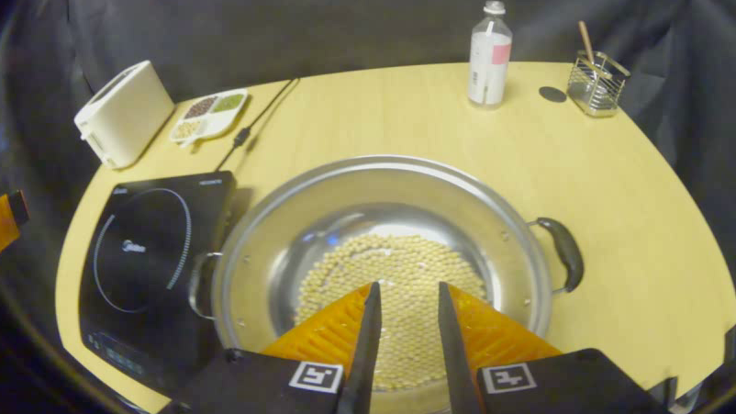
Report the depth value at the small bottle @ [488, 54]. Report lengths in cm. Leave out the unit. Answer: 34.4
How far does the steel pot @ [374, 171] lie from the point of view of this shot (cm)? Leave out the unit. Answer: 28.4
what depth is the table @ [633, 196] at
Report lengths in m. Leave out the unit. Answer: 0.278
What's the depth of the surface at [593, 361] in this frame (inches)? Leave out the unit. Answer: 2.2
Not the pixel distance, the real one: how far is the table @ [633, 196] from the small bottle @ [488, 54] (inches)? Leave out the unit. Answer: 12.4
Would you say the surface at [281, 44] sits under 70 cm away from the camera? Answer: Yes
